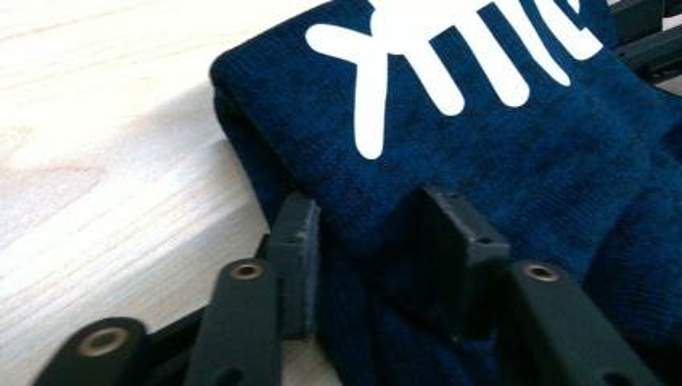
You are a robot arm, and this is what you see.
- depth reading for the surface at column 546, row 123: 13 centimeters.
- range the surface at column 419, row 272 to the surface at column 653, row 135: 15 centimeters.
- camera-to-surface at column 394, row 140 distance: 10 centimeters.
